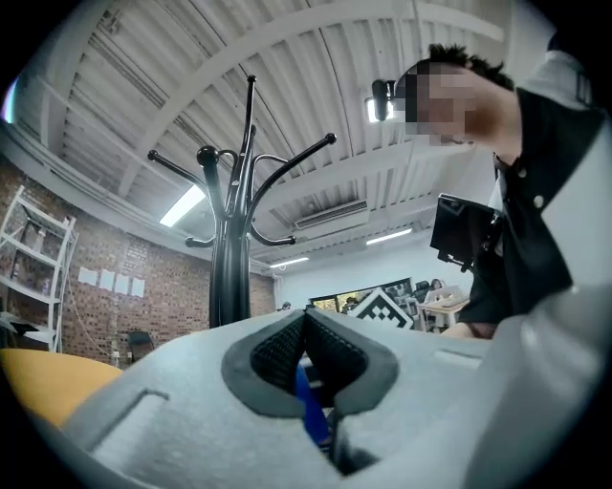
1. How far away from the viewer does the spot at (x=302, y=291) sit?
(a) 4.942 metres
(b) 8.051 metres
a
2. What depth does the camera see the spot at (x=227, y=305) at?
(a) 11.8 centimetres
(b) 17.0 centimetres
b
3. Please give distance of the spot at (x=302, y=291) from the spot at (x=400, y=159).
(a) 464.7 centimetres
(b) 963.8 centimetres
a
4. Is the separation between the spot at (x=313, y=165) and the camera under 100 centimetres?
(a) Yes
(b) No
b
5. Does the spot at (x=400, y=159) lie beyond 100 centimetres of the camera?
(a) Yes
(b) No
a
